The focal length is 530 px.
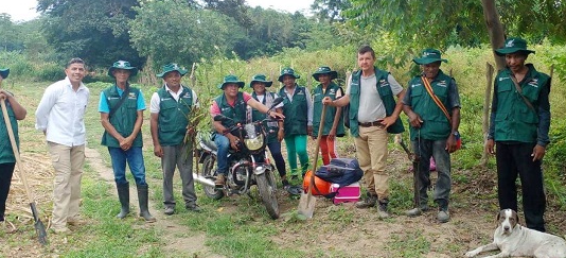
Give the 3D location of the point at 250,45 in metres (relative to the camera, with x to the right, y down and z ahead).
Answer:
(-2.37, -6.17, 39.18)

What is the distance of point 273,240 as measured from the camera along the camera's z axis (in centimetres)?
542

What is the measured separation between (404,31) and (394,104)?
3.51ft

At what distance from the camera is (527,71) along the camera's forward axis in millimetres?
4769

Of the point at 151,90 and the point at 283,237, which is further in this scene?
the point at 151,90

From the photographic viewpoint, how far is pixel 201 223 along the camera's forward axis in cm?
610

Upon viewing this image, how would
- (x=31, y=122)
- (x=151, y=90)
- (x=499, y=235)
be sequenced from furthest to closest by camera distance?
(x=151, y=90) → (x=31, y=122) → (x=499, y=235)

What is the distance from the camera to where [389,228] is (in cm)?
542

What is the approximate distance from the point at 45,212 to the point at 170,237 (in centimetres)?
175

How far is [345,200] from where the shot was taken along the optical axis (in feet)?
21.6

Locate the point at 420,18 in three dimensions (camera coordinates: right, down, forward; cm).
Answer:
(133, -107, 508)

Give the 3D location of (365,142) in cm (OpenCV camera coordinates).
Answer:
(94, 16, 602)

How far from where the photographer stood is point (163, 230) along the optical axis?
5.89 m

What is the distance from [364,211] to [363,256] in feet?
4.35

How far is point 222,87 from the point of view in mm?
6692

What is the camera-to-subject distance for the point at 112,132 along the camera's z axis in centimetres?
598

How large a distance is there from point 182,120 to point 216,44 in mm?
21662

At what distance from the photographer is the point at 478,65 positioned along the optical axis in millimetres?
14093

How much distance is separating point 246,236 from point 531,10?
4.41 m

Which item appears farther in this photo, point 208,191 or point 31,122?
point 31,122

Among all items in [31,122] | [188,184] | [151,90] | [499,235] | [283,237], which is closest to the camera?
[499,235]

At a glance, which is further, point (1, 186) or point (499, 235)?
point (1, 186)

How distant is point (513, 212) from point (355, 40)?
14778mm
